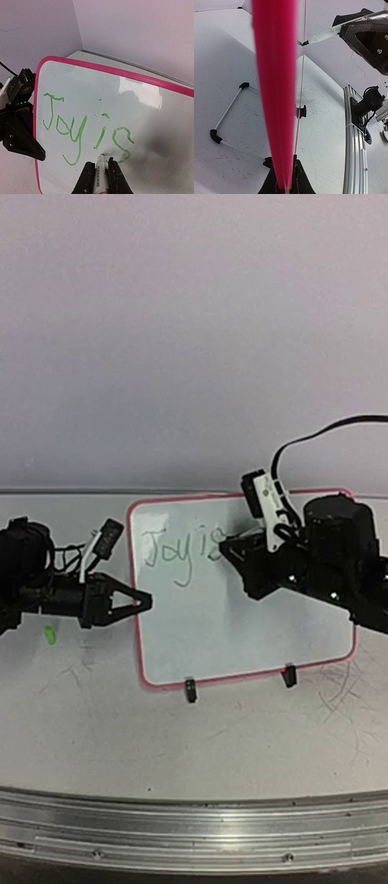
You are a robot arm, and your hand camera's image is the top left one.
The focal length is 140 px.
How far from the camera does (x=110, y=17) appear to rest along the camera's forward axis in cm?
54.9

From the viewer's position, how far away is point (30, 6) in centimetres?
48.8

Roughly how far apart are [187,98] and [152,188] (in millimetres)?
99

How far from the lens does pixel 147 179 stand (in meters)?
0.120

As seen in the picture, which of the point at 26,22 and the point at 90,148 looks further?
the point at 26,22

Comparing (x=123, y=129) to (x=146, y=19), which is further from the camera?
(x=146, y=19)

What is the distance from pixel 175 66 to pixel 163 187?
48.3cm

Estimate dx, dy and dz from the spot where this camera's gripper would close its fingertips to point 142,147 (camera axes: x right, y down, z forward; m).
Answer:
(0.038, -0.005, 0.025)

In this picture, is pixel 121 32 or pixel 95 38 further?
pixel 95 38

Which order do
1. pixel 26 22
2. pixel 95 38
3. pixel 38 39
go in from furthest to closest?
pixel 95 38 → pixel 38 39 → pixel 26 22

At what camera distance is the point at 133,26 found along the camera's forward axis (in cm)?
50.3

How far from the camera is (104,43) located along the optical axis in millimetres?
679

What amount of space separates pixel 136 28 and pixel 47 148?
0.523 metres

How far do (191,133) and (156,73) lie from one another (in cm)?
47.5

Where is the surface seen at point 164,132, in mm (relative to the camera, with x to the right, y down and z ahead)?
(58, 31, 108)

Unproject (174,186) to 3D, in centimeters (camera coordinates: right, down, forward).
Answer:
(7.7, 9.0, 10.6)

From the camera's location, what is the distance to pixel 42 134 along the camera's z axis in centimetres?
18.3

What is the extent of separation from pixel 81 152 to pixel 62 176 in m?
0.068

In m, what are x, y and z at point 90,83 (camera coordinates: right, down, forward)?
(-0.006, -0.013, 0.134)

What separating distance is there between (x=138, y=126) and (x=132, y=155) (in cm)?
3.1

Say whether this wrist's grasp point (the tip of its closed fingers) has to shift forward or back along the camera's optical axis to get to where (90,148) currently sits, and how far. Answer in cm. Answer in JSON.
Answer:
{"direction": "forward", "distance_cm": 5.3}

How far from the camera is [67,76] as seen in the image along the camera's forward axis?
0.480 ft

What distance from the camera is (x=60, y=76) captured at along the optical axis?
0.151 metres

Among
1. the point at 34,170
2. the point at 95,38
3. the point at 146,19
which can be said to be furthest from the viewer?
the point at 95,38

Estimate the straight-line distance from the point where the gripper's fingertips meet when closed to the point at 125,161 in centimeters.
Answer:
4.5

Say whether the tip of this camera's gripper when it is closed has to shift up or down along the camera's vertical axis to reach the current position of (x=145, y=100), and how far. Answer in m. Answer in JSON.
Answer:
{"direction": "up", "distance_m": 0.049}

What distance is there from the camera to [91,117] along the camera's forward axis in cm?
14.0
